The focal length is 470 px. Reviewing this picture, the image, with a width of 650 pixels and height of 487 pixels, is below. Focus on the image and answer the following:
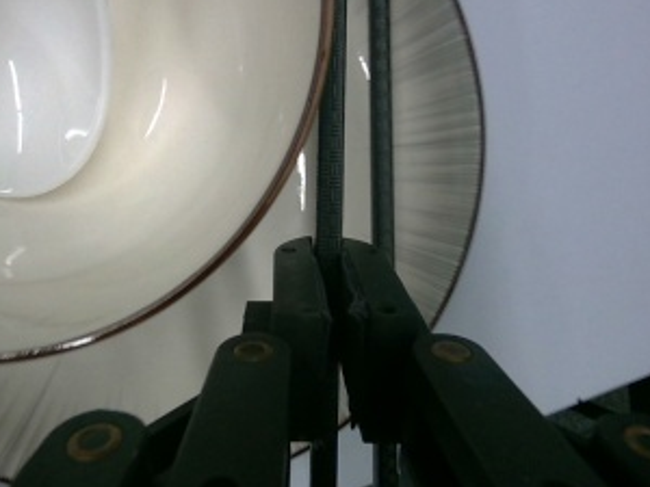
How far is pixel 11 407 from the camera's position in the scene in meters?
0.121

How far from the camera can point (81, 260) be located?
118mm

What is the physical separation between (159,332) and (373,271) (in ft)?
0.253

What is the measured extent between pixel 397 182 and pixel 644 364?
0.132m

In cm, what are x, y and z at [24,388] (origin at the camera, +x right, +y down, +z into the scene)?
(-8.5, 4.1, 12.4)

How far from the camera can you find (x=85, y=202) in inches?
4.64

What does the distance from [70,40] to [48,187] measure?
0.036m

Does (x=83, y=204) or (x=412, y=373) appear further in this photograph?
(x=83, y=204)

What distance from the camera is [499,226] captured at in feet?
0.551

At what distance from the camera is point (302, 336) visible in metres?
0.079

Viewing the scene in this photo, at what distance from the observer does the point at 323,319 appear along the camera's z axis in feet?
0.259

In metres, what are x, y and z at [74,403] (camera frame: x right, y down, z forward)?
(-0.072, 0.046, 0.129)

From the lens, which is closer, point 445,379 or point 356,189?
point 445,379

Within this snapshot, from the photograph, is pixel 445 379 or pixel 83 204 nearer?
pixel 445 379

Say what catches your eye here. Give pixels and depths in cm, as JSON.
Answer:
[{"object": "thin dark chopsticks", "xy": [336, 141], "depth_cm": 9.4}]

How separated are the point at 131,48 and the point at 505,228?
0.430 feet

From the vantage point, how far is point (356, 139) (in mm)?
139

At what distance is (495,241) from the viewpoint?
16.8cm
